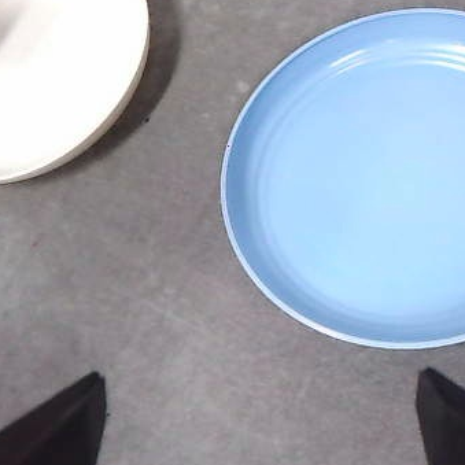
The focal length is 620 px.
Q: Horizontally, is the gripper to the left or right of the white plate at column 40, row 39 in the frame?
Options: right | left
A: right
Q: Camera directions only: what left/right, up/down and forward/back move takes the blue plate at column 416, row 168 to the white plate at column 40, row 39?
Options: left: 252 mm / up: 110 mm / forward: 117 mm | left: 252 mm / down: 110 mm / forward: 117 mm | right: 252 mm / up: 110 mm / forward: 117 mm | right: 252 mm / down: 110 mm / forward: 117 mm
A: left: 252 mm / up: 110 mm / forward: 117 mm
